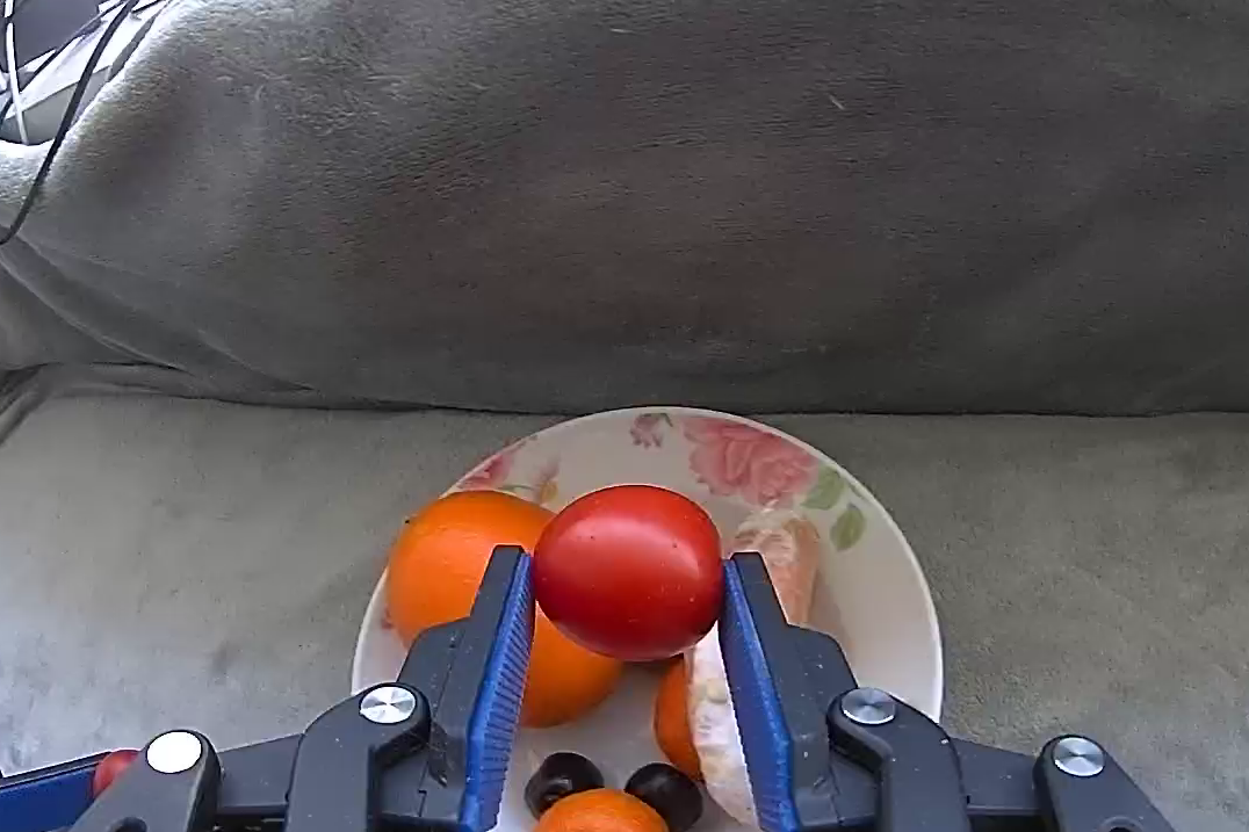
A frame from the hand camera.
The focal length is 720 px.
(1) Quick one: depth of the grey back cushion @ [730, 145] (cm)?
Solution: 18
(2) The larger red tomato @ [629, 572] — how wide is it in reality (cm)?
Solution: 3
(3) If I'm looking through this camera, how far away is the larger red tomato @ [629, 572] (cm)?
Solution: 11
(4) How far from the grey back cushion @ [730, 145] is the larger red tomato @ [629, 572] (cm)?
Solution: 12
